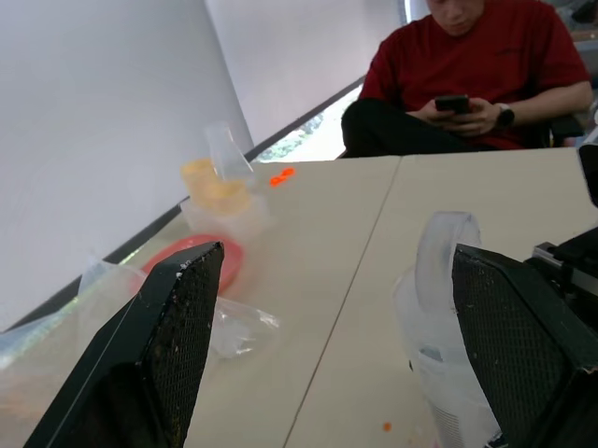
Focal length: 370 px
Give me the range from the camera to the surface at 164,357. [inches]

Maybe 2.5 inches.

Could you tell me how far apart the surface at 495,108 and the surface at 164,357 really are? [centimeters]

roughly 106.6 centimeters

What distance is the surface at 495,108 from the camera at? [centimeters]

Approximately 93.3 centimeters.

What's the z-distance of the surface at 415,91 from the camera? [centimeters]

108.6 centimeters, roughly.

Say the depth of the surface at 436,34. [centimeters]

The camera is 104.8 centimeters from the surface at 436,34.

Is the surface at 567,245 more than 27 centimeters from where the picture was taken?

No

